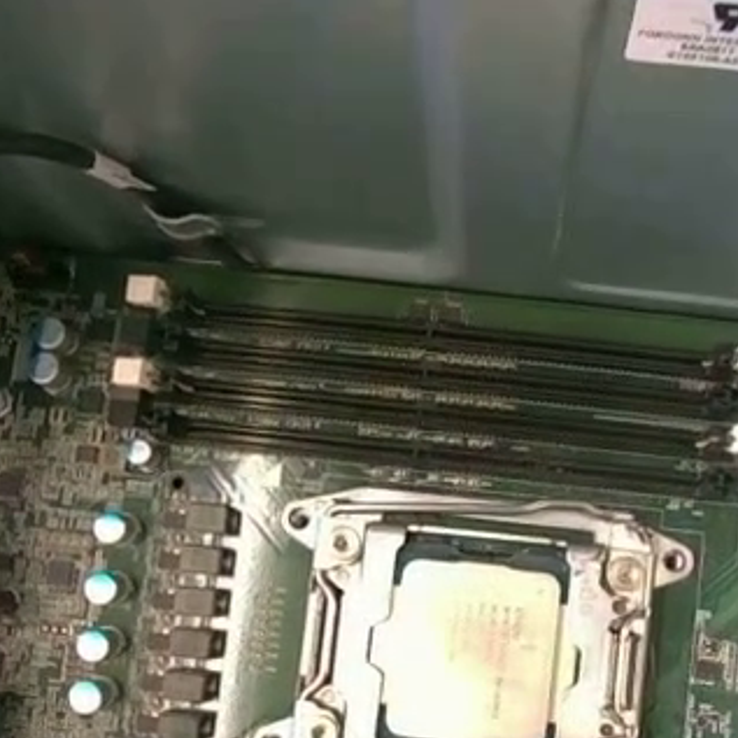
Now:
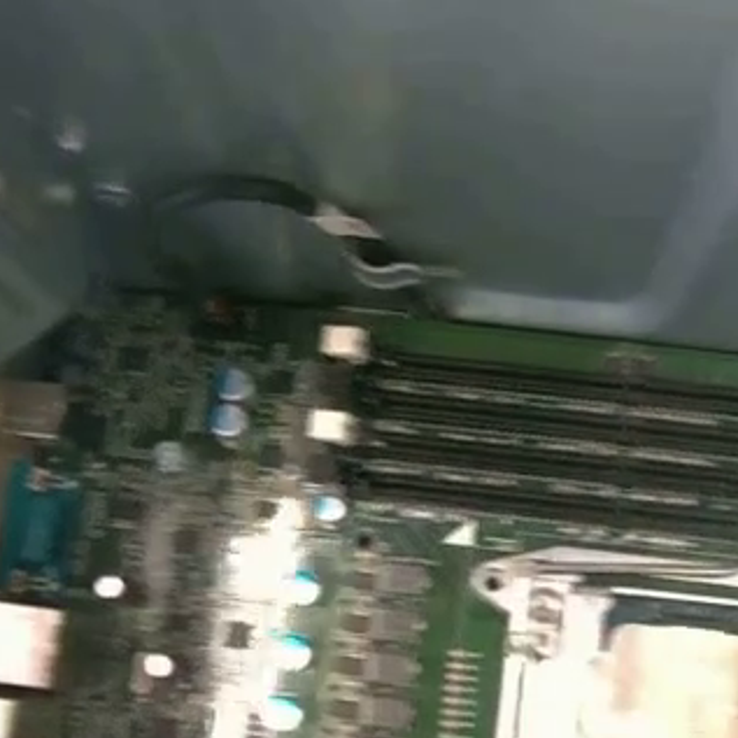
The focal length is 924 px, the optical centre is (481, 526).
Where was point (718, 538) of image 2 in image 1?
[514, 479]
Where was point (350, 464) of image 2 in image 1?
[162, 409]
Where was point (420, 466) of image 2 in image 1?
[229, 411]
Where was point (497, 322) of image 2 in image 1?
[309, 271]
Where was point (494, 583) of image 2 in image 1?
[299, 522]
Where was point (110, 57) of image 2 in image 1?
out of view
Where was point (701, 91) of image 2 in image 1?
[375, 46]
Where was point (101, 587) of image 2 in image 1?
out of view
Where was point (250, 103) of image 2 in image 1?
out of view
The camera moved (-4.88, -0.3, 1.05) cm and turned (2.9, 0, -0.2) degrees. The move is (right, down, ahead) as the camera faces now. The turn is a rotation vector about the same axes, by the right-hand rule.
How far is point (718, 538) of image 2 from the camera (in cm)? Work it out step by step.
In image 1: (514, 479)
Lens distortion: small
With the camera's turn undone = (514, 479) rotated by (-2.9, 0, 0.2) degrees = (514, 526)
Disparity in x = 514 − 718 = -204 px
Pixels from centre = 514 − 481 = 33 px
Depth = (focal length × move right − pixels from centre × move ahead) / disparity = (924 × (-4.88) − 33 × 1.05) / (-204) = (-4509.12 − 34.65) / (-204) = -4543.77 / (-204) = 22.3 cm
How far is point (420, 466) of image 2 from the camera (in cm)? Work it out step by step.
In image 1: (229, 411)
Lens distortion: small
With the camera's turn undone = (229, 411) rotated by (-2.9, 0, 0.2) degrees = (231, 457)
Disparity in x = 231 − 420 = -189 px
Pixels from centre = 231 − 481 = -250 px
Depth = (focal length × move right − pixels from centre × move ahead) / disparity = (924 × (-4.88) − (-250) × 1.05) / (-189) = (-4509.12 − (-262.5)) / (-189) = -4246.62 / (-189) = 22.5 cm
